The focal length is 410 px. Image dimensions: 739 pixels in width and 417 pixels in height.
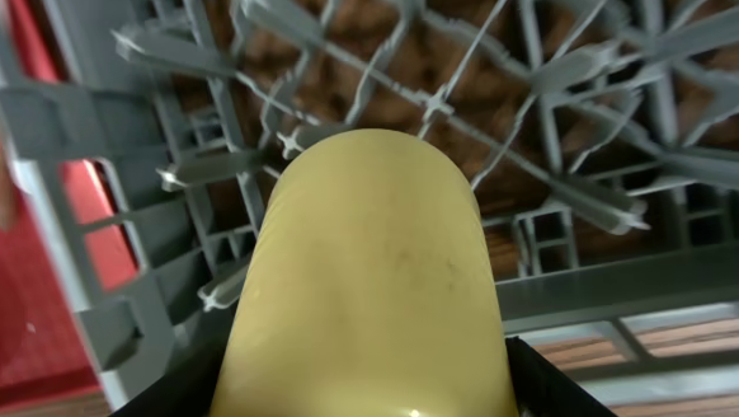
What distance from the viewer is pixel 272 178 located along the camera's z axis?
238 mm

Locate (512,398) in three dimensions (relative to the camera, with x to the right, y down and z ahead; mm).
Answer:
(28, 37, 79)

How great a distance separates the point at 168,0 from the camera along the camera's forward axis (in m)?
0.226

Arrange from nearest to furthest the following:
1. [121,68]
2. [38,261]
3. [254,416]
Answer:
[254,416] → [121,68] → [38,261]

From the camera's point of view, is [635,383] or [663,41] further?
[663,41]

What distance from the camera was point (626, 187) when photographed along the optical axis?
21.0 cm

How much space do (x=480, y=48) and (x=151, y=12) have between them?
18.3 centimetres

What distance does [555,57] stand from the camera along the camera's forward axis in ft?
0.660

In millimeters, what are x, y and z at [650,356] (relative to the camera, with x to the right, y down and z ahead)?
(100, 53, 147)

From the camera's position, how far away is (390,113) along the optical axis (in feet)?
0.740

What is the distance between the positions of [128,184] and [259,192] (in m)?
0.067

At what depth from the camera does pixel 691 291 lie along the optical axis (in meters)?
0.176

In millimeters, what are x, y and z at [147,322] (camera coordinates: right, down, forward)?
(-109, 56, 199)

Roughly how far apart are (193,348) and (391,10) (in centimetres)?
21.0

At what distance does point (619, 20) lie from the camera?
0.191 meters

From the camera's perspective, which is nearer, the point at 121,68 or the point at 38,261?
the point at 121,68

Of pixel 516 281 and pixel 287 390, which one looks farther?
pixel 516 281

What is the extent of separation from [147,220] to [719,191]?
0.948 feet

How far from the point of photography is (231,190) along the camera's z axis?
0.815 feet

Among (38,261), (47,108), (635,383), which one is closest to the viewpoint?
(635,383)

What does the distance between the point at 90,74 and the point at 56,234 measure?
0.265 feet

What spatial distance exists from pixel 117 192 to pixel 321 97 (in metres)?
0.115

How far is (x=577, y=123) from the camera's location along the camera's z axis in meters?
0.208
